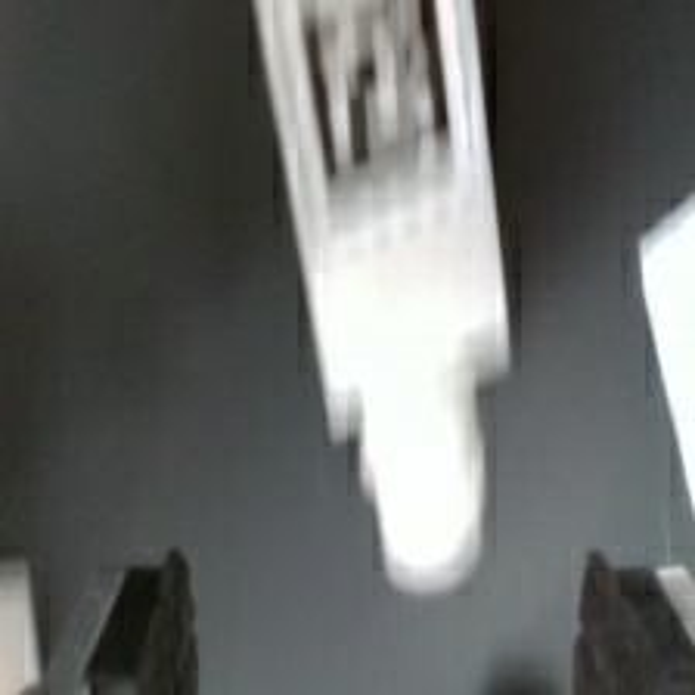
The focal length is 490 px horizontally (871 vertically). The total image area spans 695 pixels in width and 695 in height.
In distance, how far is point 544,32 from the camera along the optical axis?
0.117m

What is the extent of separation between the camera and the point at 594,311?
128 mm

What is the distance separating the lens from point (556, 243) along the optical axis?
124 mm

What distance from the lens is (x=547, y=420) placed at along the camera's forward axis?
13.1cm

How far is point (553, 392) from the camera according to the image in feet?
0.427

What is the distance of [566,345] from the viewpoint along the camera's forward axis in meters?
0.129
